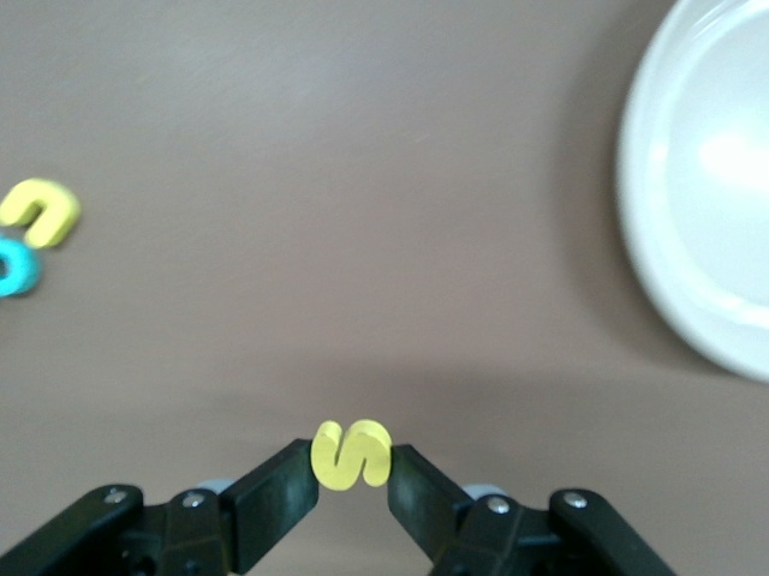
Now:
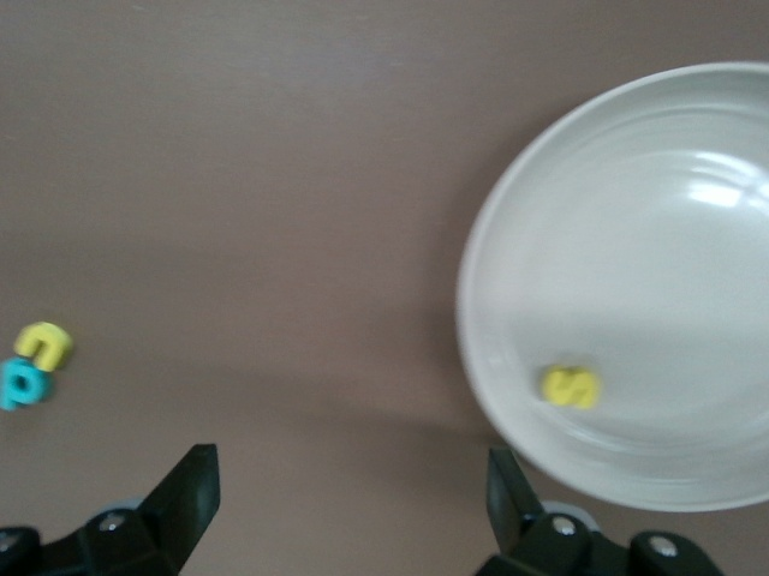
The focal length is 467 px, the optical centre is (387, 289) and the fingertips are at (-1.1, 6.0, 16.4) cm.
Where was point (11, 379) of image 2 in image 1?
out of view
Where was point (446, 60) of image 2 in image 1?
out of view
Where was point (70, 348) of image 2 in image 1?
[75, 216]
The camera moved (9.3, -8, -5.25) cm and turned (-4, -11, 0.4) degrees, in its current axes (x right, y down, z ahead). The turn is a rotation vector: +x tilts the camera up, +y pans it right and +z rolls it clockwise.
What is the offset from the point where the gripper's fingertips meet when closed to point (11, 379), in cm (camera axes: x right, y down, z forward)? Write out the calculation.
In image 1: out of view, so can't triangulate
Depth ≈ 27.3 cm
Right of the camera ≈ -22.3 cm
Down from the camera ≈ 5.3 cm
Offset = (right, down, depth) - fingertips = (-22.3, 5.3, 27.3) - (-1.1, 6.0, 16.4) = (-21.2, -0.7, 10.9) cm
If I closed now, would that point be between the fingertips? no
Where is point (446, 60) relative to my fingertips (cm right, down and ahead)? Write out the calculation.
In image 1: out of view, so can't triangulate
Depth ≈ 21.6 cm
Right of the camera = (x - centre x) × depth / focal length = (446 - 387) × 21.6 / 467 = 2.7 cm
Down from the camera = (y - centre y) × depth / focal length = (60 - 289) × 21.6 / 467 = -10.6 cm
Offset = (right, down, depth) - fingertips = (2.7, -10.6, 21.6) - (-1.1, 6.0, 16.4) = (3.8, -16.6, 5.2) cm
If I closed now, would that point be between the fingertips? no
